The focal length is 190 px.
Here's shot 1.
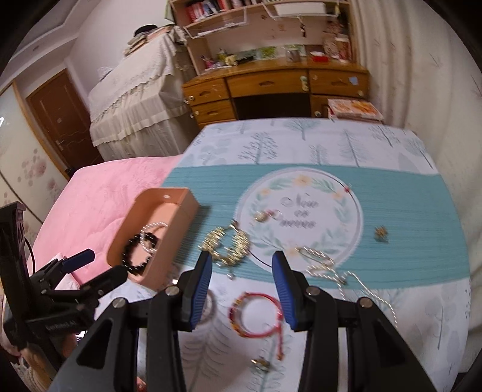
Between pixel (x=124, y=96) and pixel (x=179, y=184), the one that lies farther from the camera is pixel (x=124, y=96).
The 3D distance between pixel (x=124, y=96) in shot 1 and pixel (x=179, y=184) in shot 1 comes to 1519 mm.
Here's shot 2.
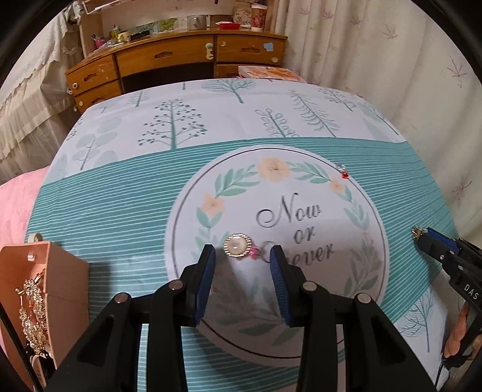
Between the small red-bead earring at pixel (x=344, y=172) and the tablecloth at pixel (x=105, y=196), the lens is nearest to the tablecloth.
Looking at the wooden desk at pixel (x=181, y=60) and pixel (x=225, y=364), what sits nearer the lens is pixel (x=225, y=364).
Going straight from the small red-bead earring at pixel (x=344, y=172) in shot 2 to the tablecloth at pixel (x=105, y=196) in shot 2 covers 253 mm.
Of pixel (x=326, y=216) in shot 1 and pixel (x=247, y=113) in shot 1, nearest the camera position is pixel (x=326, y=216) in shot 1.
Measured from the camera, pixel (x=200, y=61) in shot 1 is 1115 mm away.
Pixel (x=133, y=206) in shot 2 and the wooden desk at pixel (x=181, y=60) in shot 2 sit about 875 mm from each other.
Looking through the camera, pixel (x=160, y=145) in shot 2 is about 189 mm away.
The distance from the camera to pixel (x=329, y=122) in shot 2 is 242 mm.
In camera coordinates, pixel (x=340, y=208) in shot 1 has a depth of 262 mm.
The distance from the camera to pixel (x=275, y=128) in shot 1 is 448 mm.
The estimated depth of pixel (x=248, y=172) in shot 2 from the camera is 174 mm.
